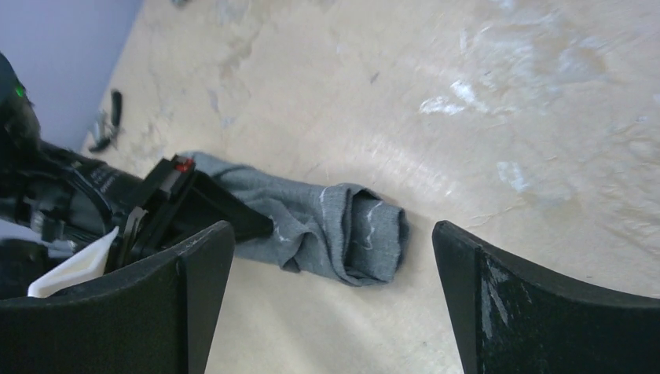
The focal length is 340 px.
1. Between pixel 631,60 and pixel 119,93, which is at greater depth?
pixel 119,93
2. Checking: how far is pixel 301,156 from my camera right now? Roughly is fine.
327 millimeters
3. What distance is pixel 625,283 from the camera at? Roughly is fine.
182 millimeters
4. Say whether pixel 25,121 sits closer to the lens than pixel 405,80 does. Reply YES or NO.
YES
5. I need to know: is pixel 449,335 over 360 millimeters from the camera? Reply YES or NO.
NO
